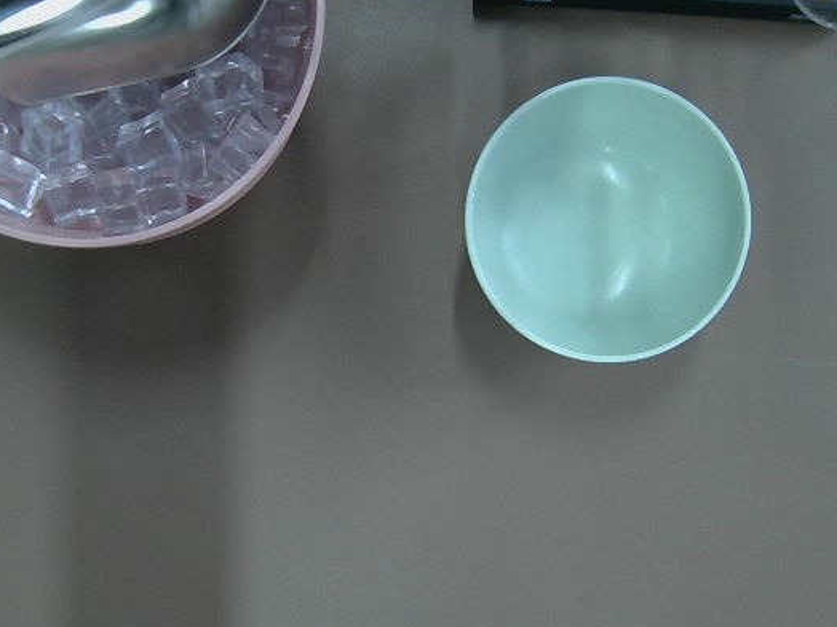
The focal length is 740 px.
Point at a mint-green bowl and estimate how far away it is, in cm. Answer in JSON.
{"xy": [610, 200], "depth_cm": 40.0}
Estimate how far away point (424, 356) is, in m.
0.404
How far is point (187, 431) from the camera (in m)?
0.401
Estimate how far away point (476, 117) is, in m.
0.405
